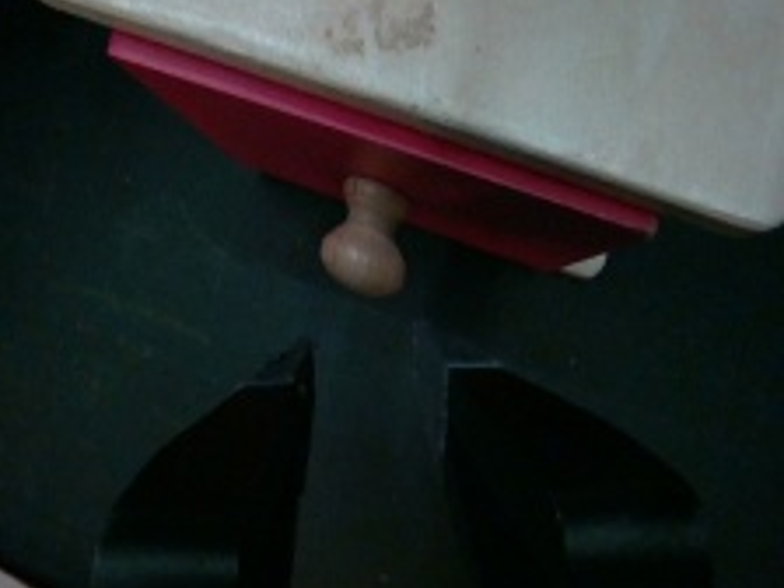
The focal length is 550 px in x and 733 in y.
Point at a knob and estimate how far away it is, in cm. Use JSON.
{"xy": [362, 243], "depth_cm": 14.5}
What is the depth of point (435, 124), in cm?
10.0
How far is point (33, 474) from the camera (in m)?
0.223
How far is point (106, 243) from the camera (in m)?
0.223
